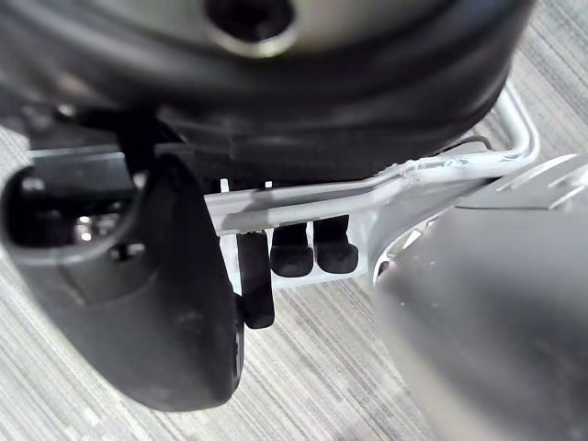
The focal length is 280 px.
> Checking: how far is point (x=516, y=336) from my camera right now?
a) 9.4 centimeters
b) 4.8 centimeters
a)
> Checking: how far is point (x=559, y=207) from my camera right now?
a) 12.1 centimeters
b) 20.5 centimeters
a)
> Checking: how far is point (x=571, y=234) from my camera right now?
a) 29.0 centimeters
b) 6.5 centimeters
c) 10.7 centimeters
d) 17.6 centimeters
c)
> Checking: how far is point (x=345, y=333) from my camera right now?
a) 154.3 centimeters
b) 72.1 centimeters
b)
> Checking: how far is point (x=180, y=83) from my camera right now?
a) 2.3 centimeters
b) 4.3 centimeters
b)
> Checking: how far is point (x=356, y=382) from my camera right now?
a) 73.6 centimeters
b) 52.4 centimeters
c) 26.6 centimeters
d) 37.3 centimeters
a)
